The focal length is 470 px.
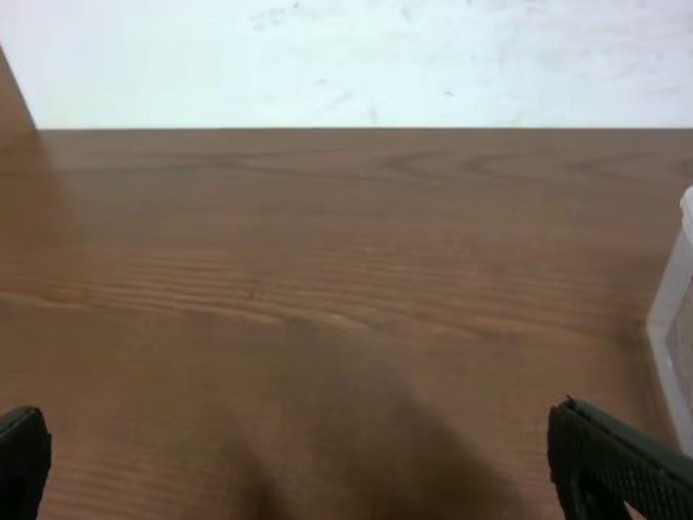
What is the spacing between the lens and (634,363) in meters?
0.303

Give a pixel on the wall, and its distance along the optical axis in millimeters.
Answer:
(428, 58), 536 millimeters

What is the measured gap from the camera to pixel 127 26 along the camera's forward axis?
0.557m

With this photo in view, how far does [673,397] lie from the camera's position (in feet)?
0.902

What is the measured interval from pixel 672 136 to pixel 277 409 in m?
0.541

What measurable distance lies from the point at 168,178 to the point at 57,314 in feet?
0.723

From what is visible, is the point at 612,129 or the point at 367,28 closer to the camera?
the point at 367,28

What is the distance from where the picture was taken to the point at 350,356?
312 millimetres

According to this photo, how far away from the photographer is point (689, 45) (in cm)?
51.1

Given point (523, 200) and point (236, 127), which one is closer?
point (523, 200)

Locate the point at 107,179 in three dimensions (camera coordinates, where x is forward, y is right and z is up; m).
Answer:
(0.525, -0.278, 0.093)

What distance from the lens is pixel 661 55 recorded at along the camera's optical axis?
0.518m

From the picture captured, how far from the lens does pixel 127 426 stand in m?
0.272

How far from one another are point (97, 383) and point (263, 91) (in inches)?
16.16

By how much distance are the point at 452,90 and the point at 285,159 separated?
0.696 feet

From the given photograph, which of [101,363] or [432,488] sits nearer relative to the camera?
[432,488]

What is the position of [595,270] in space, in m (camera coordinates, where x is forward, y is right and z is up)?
(0.374, 0.192, -0.008)

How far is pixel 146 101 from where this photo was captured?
2.019ft
